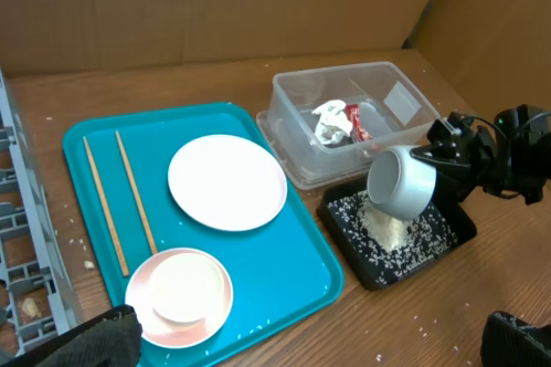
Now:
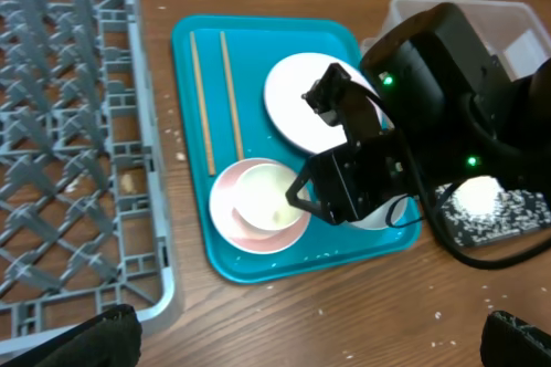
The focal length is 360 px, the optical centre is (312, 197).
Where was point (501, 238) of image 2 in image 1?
[420, 266]
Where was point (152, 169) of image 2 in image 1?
[54, 290]
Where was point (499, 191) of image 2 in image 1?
[408, 225]
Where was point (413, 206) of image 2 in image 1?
[333, 257]
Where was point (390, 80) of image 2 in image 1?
moved
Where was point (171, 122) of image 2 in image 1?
[74, 230]
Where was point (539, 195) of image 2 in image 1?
[443, 219]
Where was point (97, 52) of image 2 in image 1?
out of view
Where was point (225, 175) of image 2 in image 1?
[139, 273]
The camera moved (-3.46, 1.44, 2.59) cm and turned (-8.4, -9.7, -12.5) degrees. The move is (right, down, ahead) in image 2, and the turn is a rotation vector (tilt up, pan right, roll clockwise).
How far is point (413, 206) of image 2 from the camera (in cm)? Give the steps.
Same point in image 1: (333, 257)
Lens distortion: small
With the camera's turn undone = (333, 257) rotated by (8.4, 9.7, 12.5) degrees = (386, 214)
Parallax in x = 386 − 413 = -27 px
Pixels from centre = 386 − 312 = 74 px
Depth = (focal length × move right − pixels from centre × move ahead) / parallax = (360 × (-3.46) − 74 × 2.59) / (-27) = (-1245.6 − 191.66) / (-27) = -1437.26 / (-27) = 53.2 cm
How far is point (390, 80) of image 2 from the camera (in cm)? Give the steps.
Same point in image 1: it moved, so can't triangulate
Estimated depth ≈ 23.1 cm
